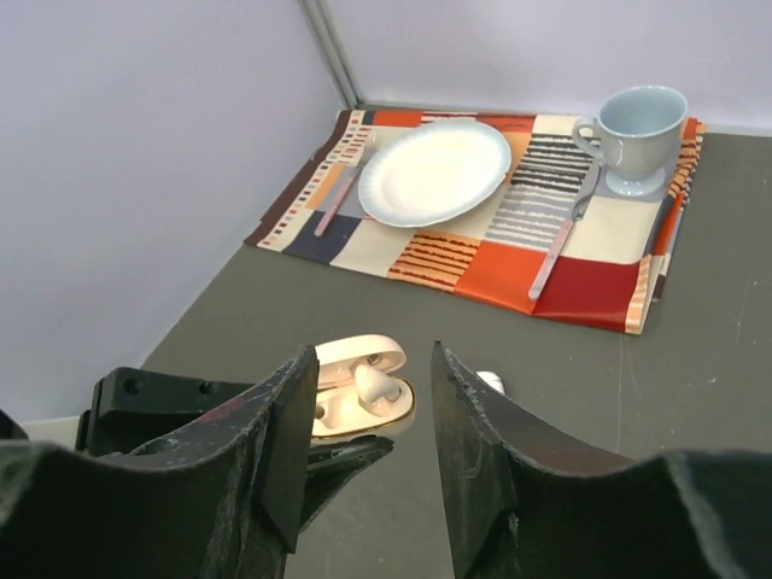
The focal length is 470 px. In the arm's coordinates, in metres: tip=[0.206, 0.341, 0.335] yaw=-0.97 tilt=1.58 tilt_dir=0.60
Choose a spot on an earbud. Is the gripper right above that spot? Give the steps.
Earbud: pixel (379, 391)
Spot straight below the gripper: (502, 561)
Gap right in the picture ≈ -0.017 m
Gap up in the picture ≈ 0.020 m
Picture right, in the arm's axes = (cos(yaw), sin(yaw)) = (cos(-0.97), sin(-0.97)) = (0.565, -0.825)
Picture up, in the arm's axes = (-sin(yaw), cos(yaw)) = (0.825, 0.565)
Move = gap right × picture right + gap up × picture up = -0.017 × (0.565, -0.825) + 0.020 × (0.825, 0.565) = (0.007, 0.025) m
Goal = tip + move = (0.206, 0.341) + (0.007, 0.025) = (0.213, 0.366) m
Distance to move = √(0.007² + 0.025²) = 0.026 m
Lined up (within 0.02 m)? 0.026 ≥ 0.02, so no
